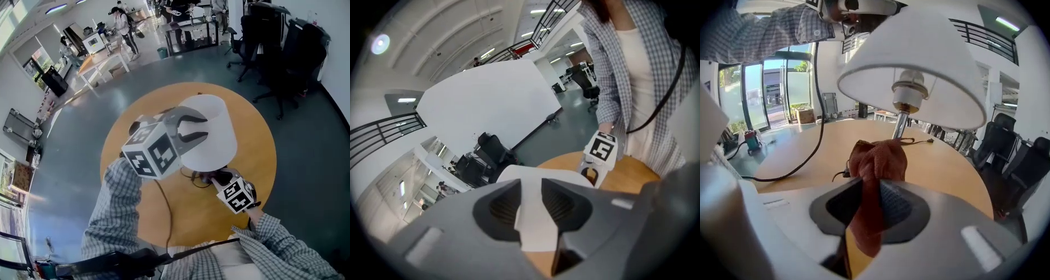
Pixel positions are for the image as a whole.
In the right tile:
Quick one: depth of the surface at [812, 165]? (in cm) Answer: It's 25.0cm away.
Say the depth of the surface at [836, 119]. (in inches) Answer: Roughly 130.5in.
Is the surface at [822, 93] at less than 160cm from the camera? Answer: no
